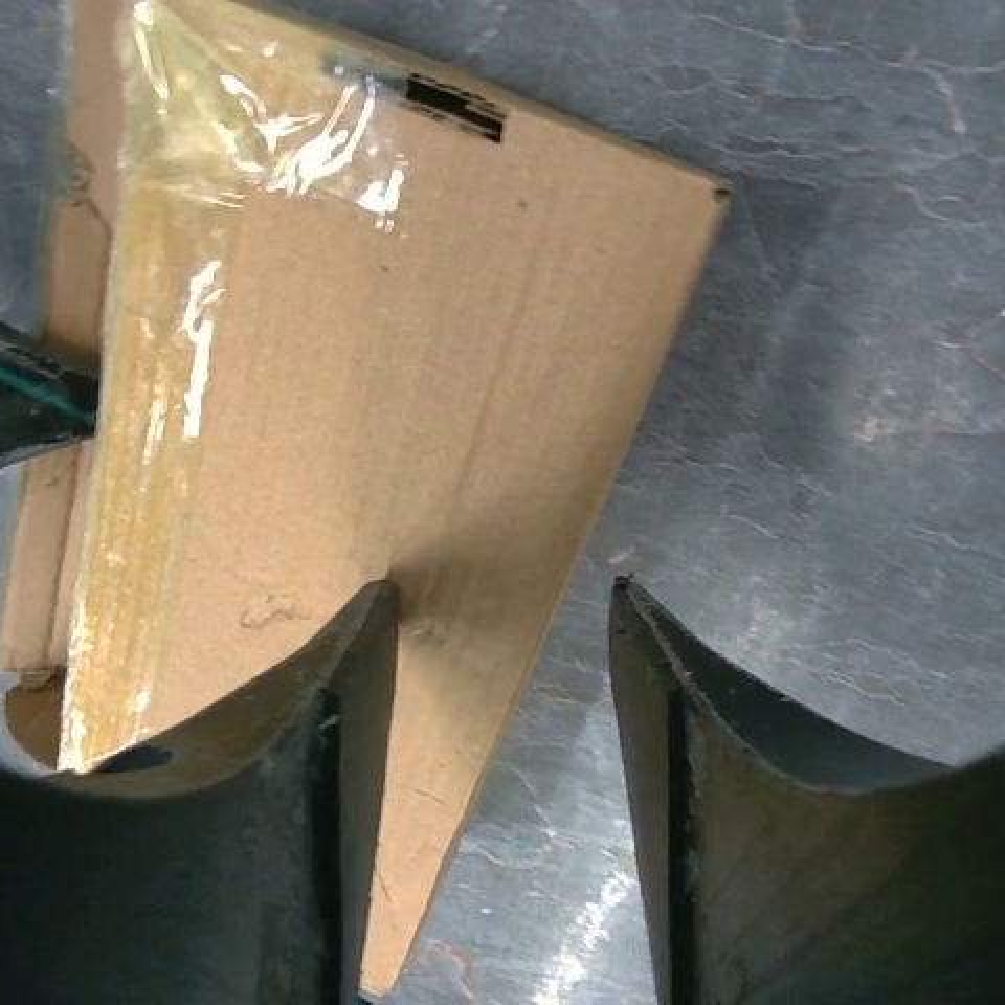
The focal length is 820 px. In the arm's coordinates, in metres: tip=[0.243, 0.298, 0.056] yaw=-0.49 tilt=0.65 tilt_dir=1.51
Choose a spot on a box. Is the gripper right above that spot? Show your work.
Box: at (400, 287)
Spot straight below the gripper: (503, 604)
Error right in the picture ≈ -0.013 m
Error up in the picture ≈ 0.056 m
Picture right, in the arm's axes = (cos(yaw), sin(yaw)) = (cos(-0.49), sin(-0.49)) = (0.882, -0.471)
Picture up, in the arm's axes = (-sin(yaw), cos(yaw)) = (0.471, 0.882)
Move = error right × picture right + error up × picture up = -0.013 × (0.882, -0.471) + 0.056 × (0.471, 0.882) = (0.015, 0.056) m
Target = tip + move = (0.243, 0.298) + (0.015, 0.056) = (0.258, 0.354) m
Length of the move = √(0.015² + 0.056²) = 0.058 m
Lined up (within 0.02 m)? 0.058 ≥ 0.02, so no
